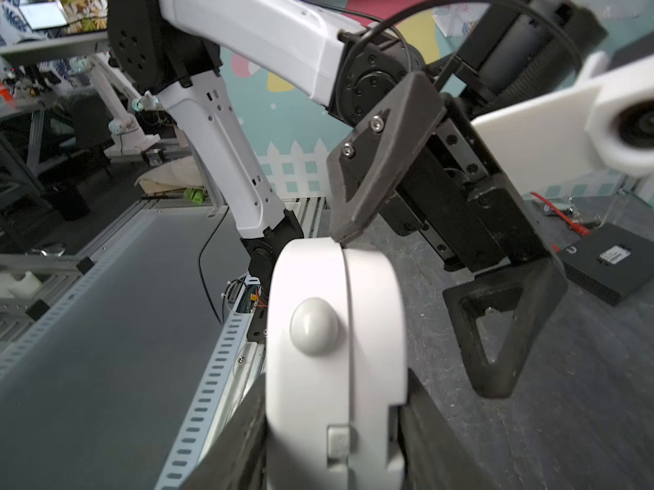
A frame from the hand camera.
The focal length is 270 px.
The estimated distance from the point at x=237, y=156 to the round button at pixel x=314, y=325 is 31.8 centimetres.
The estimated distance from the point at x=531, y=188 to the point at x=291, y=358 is 15.1 centimetres.
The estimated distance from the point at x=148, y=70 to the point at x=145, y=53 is 1.5 centimetres.
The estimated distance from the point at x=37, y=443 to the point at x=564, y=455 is 63.7 centimetres.
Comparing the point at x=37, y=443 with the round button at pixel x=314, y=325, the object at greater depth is the point at x=37, y=443.
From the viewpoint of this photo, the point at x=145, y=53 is 27.3 centimetres away.
